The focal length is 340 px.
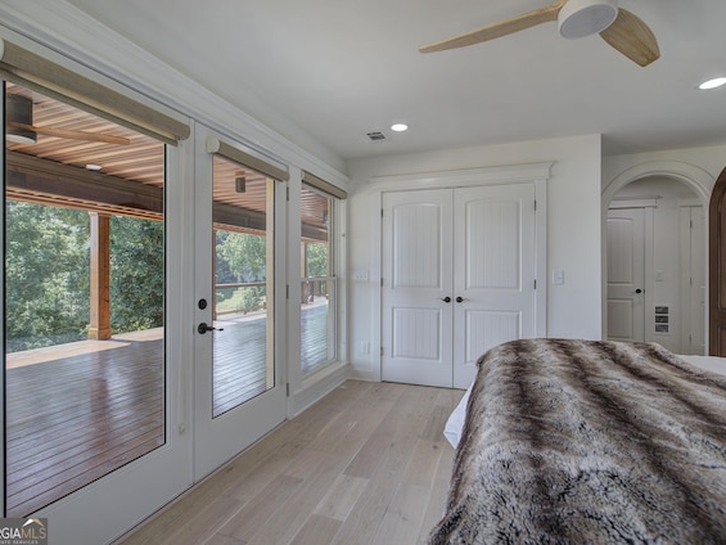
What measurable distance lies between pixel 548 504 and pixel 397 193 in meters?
3.31

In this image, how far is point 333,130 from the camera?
304 centimetres

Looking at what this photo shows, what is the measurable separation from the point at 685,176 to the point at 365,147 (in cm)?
326

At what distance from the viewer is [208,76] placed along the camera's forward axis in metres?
2.06

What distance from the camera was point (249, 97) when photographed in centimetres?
237

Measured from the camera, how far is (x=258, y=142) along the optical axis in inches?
96.4

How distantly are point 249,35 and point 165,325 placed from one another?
5.16 feet

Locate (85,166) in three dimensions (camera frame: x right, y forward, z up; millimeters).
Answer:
(-1197, 1543, 460)

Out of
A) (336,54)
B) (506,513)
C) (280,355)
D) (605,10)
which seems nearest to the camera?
(506,513)

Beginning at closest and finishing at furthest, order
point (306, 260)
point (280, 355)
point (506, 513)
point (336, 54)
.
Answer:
point (506, 513) → point (336, 54) → point (280, 355) → point (306, 260)

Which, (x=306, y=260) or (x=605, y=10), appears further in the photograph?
(x=306, y=260)

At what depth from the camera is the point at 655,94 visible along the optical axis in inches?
89.8

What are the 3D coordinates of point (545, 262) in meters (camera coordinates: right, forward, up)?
(1.74, 3.18, 0.09)

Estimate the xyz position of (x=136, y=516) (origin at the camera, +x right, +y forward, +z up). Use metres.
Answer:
(-1.07, 1.68, -1.15)

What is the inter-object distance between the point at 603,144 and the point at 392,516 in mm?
3600

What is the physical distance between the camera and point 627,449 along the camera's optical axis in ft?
2.53

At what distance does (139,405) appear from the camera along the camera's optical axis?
5.83 feet

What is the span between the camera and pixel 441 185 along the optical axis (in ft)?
11.5

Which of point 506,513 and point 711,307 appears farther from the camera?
point 711,307

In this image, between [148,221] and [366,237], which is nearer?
[148,221]

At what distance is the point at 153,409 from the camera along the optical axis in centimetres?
182

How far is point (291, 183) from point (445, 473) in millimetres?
2379

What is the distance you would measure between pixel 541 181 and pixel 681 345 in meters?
3.23
